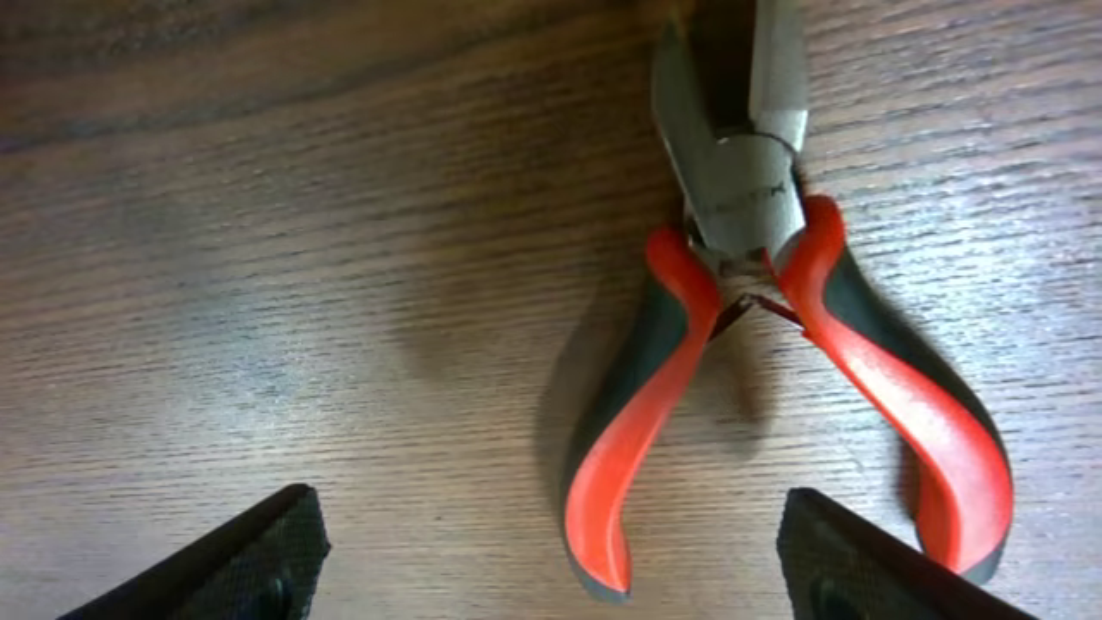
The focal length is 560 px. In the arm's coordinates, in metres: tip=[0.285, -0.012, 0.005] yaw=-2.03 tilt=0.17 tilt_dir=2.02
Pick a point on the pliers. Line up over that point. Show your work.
Pliers: pixel (755, 216)
Where the gripper would land: (552, 456)
Offset right in the image ≈ 0.025 m
Offset up in the image ≈ 0.053 m
Image right, in the arm's axes = (cos(yaw), sin(yaw)) = (cos(-2.03), sin(-2.03)) = (-0.443, -0.896)
Image up, in the arm's axes = (-sin(yaw), cos(yaw)) = (0.896, -0.443)
Move = offset right * image right + offset up * image up = 0.025 * (-0.443, -0.896) + 0.053 * (0.896, -0.443) = (0.036, -0.046) m
Goal = tip + move = (0.285, -0.012) + (0.036, -0.046) = (0.321, -0.058) m
Distance to move = sqrt(0.036^2 + (-0.046)^2) = 0.058 m
Lined up before the move (within 0.02 m)? 0.058 >= 0.02, so no
